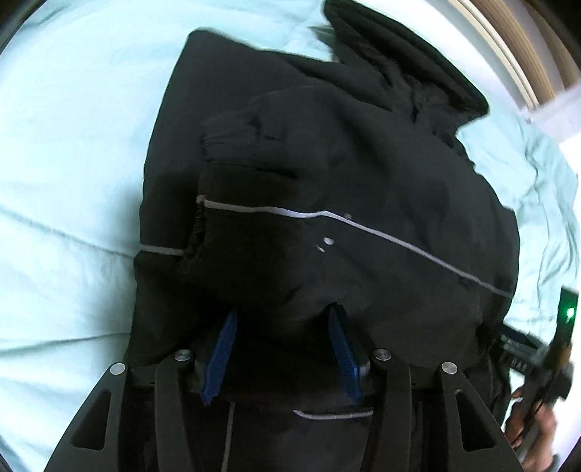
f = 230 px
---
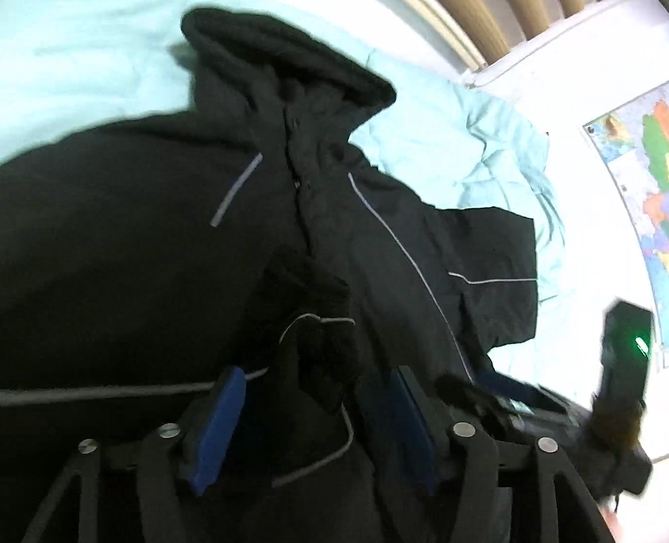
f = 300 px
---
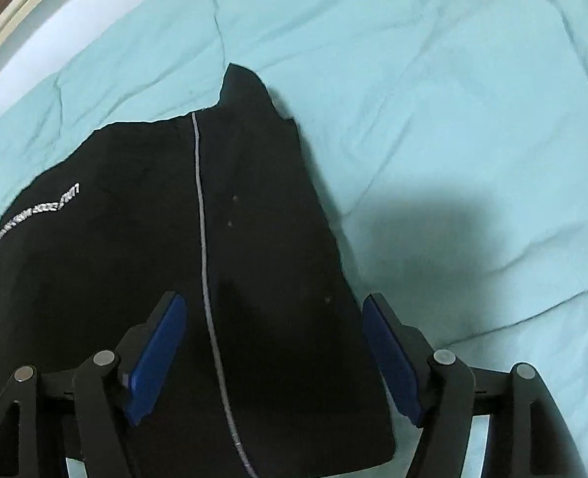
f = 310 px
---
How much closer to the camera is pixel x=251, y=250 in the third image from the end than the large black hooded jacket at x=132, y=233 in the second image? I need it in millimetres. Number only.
36

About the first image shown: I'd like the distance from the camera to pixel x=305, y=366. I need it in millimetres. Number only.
104

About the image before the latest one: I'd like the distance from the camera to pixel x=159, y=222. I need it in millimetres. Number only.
149

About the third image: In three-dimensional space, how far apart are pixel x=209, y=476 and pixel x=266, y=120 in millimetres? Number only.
242

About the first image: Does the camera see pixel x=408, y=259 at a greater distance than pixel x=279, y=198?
Yes

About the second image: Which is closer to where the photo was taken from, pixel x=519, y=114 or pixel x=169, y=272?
pixel x=169, y=272

